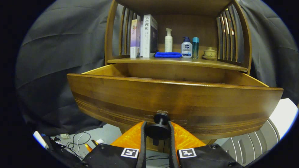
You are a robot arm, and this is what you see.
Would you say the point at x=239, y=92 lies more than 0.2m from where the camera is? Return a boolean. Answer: False
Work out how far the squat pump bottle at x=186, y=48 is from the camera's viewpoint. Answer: 0.467m.
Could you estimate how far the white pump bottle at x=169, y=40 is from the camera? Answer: 0.487m.
